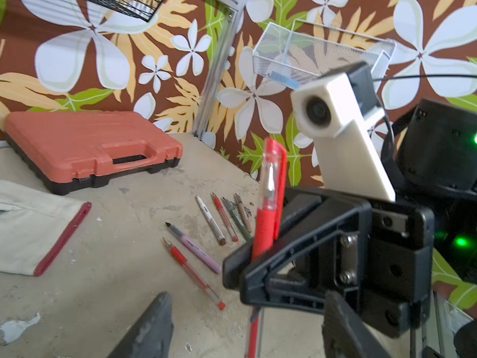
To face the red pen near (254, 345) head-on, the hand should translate 0 in right and 2 in down.
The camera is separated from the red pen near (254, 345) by 5 in.
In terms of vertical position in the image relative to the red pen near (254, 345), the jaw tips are further up.
